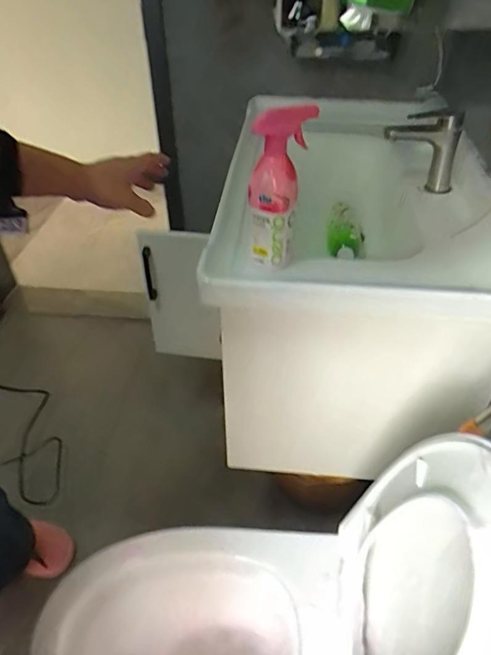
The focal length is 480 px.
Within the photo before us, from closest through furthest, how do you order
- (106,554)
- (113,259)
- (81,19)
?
(106,554) → (81,19) → (113,259)

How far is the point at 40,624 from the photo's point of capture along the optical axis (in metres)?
0.722

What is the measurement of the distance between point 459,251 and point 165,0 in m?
0.855

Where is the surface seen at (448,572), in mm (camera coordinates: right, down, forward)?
(242, 292, 575)

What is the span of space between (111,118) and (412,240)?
86.9cm

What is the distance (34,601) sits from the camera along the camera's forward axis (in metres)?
1.091

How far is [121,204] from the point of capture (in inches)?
23.44

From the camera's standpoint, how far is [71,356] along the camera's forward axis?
70.72 inches

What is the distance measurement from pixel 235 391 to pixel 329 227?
0.392 meters

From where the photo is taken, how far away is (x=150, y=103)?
1247 mm

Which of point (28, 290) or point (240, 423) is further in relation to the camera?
point (28, 290)

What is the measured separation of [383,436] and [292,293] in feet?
1.381

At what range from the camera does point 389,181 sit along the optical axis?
39.84 inches

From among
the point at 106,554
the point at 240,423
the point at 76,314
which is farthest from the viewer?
the point at 76,314

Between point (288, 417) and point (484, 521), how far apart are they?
0.507 metres

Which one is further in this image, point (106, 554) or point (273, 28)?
point (273, 28)

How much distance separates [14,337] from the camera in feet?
5.801

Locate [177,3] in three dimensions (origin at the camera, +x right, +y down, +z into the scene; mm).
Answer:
(-150, -715, 1065)

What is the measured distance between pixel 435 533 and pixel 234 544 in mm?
374

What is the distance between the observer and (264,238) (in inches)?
27.66

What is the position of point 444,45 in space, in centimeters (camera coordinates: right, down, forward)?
(31.6, -44.8, 76.7)

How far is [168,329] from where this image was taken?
1.126 metres
